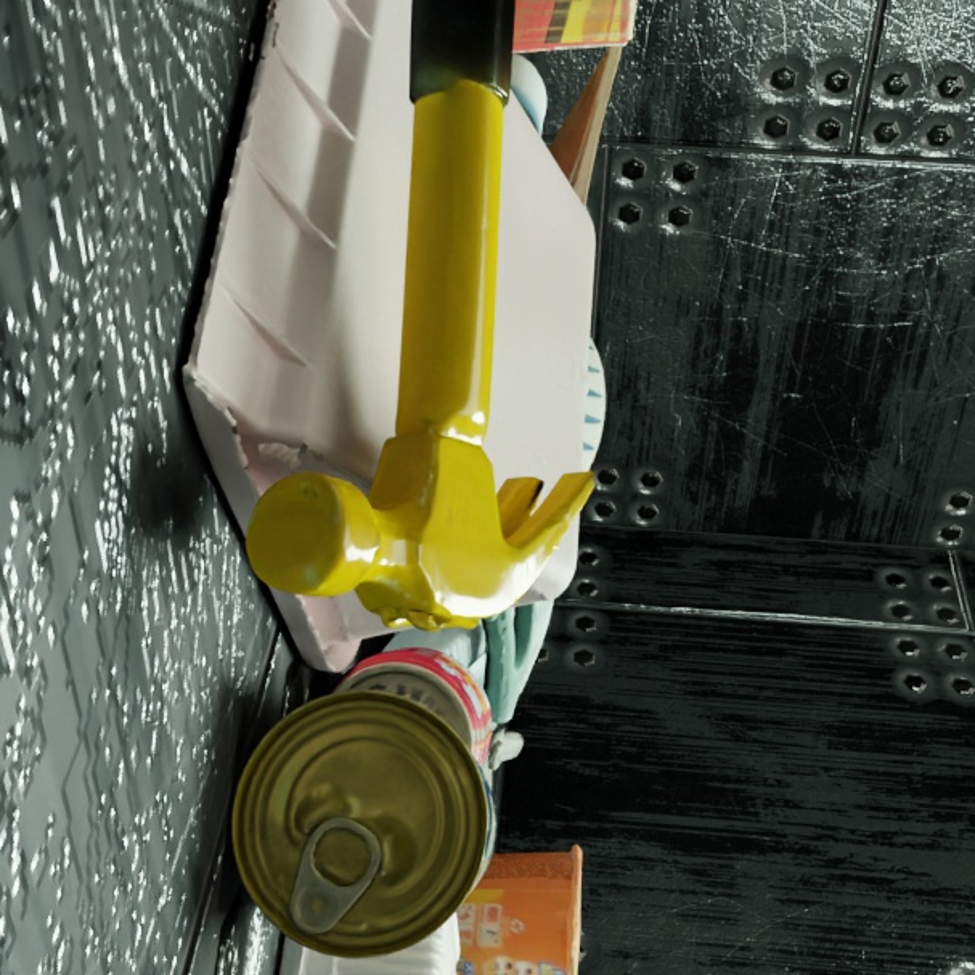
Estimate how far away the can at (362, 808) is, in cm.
47.9
